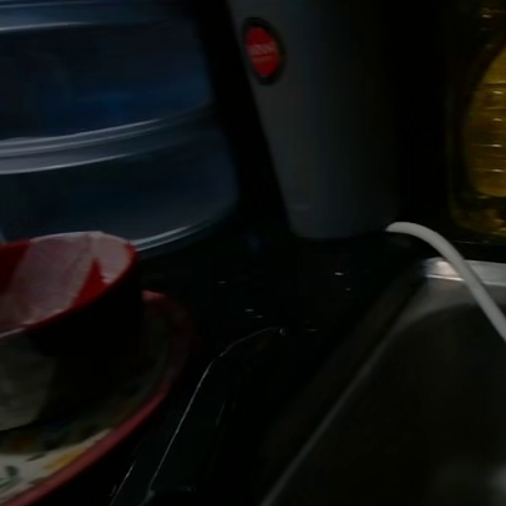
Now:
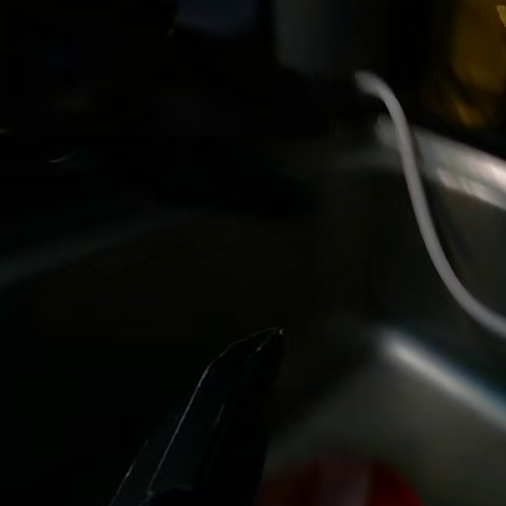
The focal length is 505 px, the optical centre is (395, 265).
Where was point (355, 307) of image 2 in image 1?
[461, 456]
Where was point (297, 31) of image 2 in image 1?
[314, 202]
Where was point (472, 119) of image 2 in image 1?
out of view
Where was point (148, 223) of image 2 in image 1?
[284, 488]
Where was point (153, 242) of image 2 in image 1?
[292, 504]
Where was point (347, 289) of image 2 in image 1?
[449, 443]
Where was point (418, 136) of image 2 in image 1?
[474, 267]
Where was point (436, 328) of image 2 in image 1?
out of view
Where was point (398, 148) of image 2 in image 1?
[459, 285]
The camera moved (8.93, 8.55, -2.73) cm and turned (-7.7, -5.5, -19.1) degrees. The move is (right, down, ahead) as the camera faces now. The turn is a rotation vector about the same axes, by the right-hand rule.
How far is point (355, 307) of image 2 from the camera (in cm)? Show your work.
Same point in image 1: (461, 456)
Lens distortion: small
Without the rotation = (461, 456) rotated by (7.7, 5.5, 19.1) degrees = (453, 403)
Shift in x = 453 - 355 = 98 px
Pixels from centre = 453 - 395 = 58 px
Depth = (focal length * move right - pixels from centre * move ahead) / shift = (505 * 8.93 - 58 * (-2.73)) / 98 = (4509.65 - (-158.34)) / 98 = 4667.99 / 98 = 47.6 cm
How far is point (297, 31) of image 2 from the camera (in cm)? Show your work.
Same point in image 1: (314, 202)
Lens distortion: small
Without the rotation = (314, 202) rotated by (7.7, 5.5, 19.1) degrees = (398, 118)
Shift in x = 398 - 297 = 101 px
Pixels from centre = 398 - 395 = 3 px
Depth = (focal length * move right - pixels from centre * move ahead) / shift = (505 * 8.93 - 3 * (-2.73)) / 101 = (4509.65 - (-8.19)) / 101 = 4517.84 / 101 = 44.7 cm
